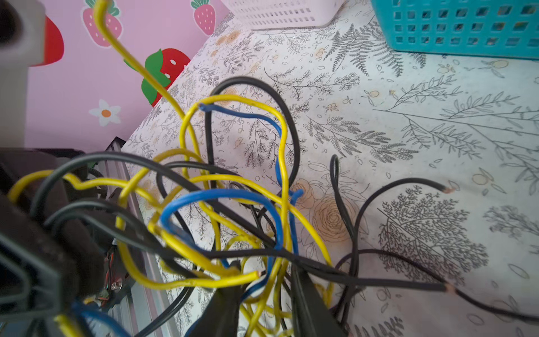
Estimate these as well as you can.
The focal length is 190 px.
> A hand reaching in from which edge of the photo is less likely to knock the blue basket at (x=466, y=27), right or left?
Left.
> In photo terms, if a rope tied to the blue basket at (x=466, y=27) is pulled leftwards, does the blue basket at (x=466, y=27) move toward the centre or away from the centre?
Toward the centre.
